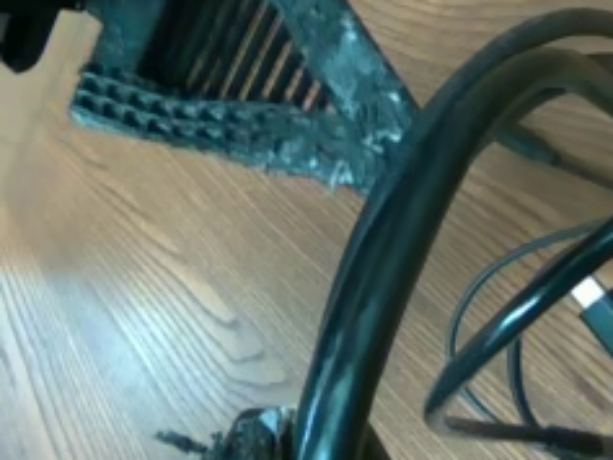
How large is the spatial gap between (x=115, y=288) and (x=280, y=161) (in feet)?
1.84

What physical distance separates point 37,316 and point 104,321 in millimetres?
121

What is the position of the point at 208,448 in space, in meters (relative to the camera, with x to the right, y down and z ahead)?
(-0.062, 0.136, 0.547)

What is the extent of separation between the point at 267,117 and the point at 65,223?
2.203 ft

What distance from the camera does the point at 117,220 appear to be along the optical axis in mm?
713

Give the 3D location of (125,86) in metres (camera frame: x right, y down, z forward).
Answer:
(-0.036, -0.029, 0.167)

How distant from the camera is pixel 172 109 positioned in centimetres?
16.2

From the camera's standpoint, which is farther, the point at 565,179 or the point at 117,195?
the point at 117,195

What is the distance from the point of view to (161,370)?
609mm

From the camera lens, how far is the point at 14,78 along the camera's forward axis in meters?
0.88

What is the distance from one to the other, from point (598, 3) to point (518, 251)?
0.434ft

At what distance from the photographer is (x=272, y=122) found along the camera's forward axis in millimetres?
150

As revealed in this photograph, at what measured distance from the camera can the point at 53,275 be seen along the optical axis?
775mm

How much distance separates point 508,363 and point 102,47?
27.9 cm

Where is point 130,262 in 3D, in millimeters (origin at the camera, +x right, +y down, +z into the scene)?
(-140, 24, 680)

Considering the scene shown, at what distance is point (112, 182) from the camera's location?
74.0cm

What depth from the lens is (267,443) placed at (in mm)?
84

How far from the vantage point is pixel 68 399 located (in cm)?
69.3

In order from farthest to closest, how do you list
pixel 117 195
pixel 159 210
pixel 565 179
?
pixel 117 195 > pixel 159 210 > pixel 565 179

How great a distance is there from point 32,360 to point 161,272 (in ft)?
0.63

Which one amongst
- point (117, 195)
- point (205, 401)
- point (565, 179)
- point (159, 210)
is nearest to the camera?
point (565, 179)

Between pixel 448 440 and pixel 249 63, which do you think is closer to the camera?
pixel 249 63
